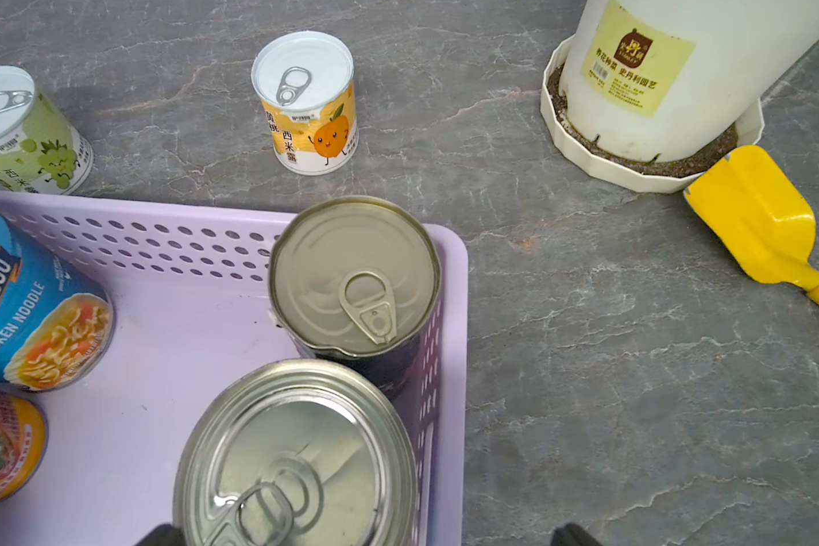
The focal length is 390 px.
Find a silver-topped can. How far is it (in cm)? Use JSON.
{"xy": [296, 499], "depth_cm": 13.7}
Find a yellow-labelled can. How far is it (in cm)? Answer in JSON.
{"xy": [307, 102], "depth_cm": 27.0}
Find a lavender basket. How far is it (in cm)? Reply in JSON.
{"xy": [179, 352], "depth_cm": 27.4}
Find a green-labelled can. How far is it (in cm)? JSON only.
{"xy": [13, 131], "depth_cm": 28.0}
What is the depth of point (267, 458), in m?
0.142
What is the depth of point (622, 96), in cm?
27.2
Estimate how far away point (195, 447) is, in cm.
14.4
